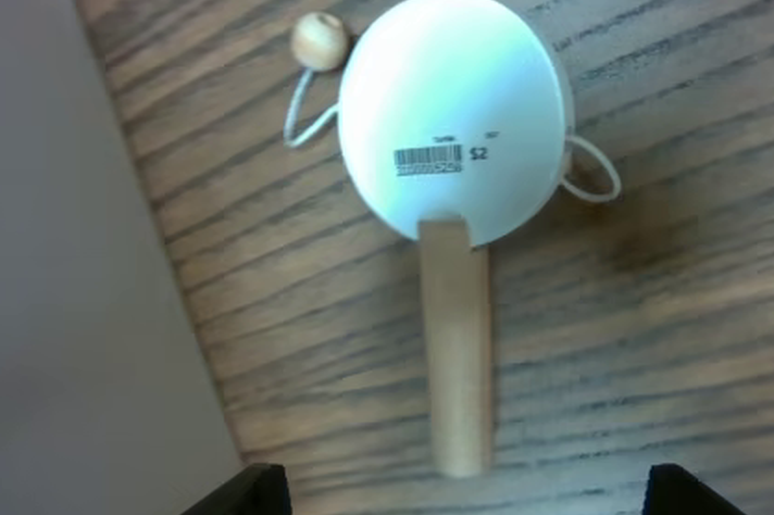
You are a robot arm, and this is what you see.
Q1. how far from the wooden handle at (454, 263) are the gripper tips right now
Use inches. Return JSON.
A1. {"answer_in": 1.9}

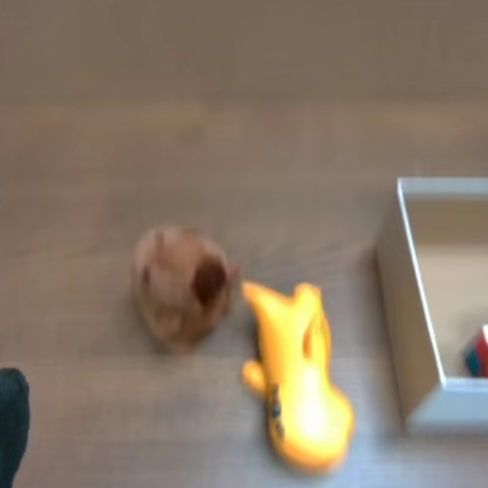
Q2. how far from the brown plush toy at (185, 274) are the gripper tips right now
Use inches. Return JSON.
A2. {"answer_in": 11.2}

